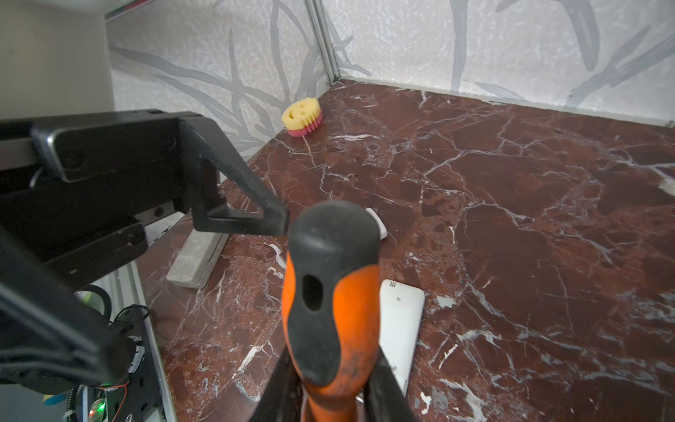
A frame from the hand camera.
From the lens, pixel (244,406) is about 29.6cm away.
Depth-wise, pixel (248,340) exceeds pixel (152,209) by 20.1cm.
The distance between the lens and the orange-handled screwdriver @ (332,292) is 5.9cm.
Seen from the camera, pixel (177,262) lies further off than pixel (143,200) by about 30.0cm.
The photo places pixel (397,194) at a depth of 40.5cm.
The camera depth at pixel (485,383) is 23.7cm.
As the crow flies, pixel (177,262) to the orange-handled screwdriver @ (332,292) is 47.1cm.
